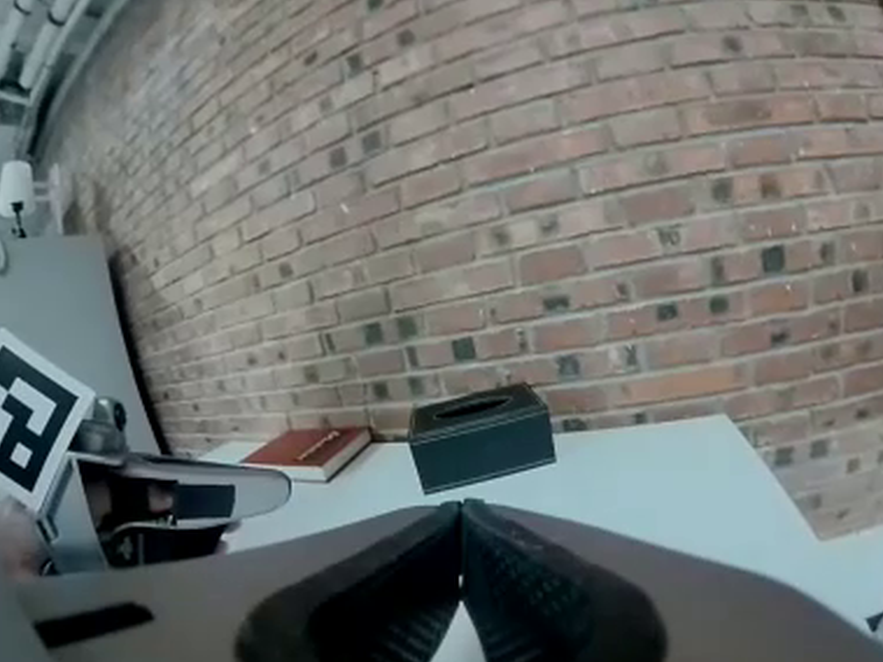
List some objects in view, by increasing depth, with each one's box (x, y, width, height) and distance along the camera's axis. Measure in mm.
1. black tissue box: [408, 385, 146, 109]; 471 mm
2. red book: [242, 427, 128, 56]; 614 mm

